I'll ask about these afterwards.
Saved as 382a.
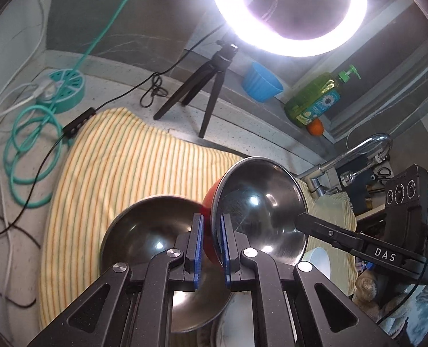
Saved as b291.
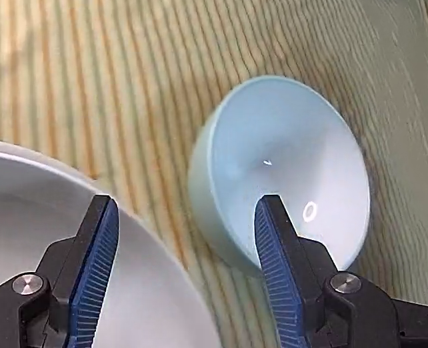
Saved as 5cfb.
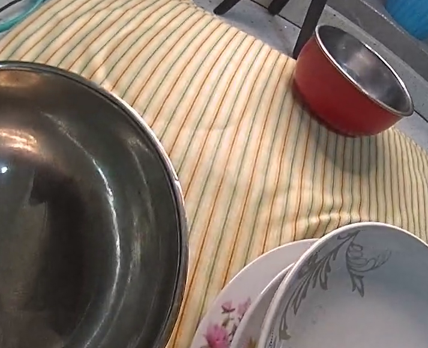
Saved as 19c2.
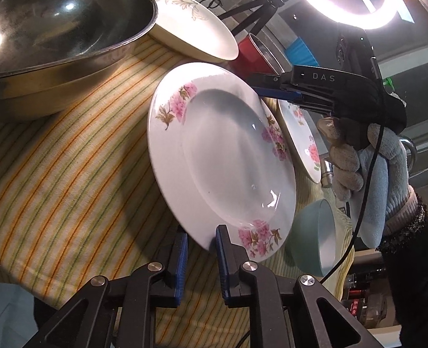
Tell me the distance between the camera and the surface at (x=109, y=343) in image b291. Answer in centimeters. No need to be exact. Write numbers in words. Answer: seventeen centimetres
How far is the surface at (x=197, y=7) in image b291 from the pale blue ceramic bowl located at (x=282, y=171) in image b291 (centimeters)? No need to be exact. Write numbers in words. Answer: fourteen centimetres
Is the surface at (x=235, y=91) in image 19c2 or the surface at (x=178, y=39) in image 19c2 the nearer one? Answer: the surface at (x=178, y=39) in image 19c2
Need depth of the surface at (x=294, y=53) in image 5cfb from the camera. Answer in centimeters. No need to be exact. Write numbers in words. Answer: forty-two centimetres
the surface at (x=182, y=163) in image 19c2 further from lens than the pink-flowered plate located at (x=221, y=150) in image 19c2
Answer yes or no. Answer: no
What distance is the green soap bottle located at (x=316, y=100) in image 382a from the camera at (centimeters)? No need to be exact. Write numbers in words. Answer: forty-two centimetres
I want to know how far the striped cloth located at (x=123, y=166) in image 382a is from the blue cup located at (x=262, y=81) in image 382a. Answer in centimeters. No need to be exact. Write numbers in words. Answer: thirty-six centimetres
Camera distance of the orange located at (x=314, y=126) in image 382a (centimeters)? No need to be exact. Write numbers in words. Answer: fifty-four centimetres
